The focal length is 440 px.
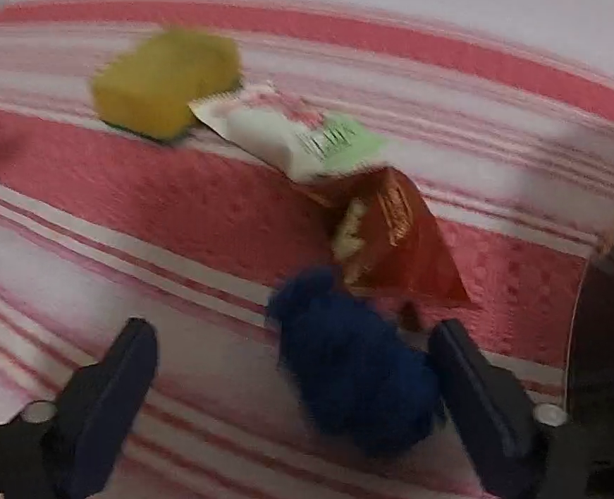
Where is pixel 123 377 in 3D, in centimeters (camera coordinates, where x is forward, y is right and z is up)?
(8.3, -3.8, -2.8)

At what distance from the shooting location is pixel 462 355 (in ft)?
0.310

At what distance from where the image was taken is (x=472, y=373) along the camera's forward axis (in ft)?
0.290

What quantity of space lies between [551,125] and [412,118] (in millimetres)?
80

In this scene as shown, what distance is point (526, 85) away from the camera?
0.729 ft

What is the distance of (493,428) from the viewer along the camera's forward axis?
0.244 ft

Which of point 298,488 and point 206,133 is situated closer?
point 298,488

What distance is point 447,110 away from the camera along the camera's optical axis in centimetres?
20.5

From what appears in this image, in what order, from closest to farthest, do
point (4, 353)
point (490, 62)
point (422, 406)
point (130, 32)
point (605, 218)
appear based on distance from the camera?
1. point (422, 406)
2. point (4, 353)
3. point (605, 218)
4. point (490, 62)
5. point (130, 32)

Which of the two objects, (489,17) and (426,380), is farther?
(489,17)

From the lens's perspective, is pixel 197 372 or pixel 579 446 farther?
pixel 197 372

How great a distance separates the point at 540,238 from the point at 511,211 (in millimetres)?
17

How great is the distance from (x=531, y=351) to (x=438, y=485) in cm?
5.5

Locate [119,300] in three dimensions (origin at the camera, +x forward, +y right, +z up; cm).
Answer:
(14.2, -6.5, -1.9)

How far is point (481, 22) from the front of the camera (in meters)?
0.275

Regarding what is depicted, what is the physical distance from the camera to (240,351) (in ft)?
0.433

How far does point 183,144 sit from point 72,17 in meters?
0.251

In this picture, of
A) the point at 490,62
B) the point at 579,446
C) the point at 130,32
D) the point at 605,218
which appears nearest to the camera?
the point at 579,446

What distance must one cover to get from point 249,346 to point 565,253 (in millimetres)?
126

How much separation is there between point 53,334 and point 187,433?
2.41 inches

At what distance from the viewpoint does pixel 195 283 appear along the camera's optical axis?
14.7cm

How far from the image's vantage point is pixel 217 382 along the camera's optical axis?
126mm

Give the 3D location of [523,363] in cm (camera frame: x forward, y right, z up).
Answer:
(12.8, 7.1, -3.9)
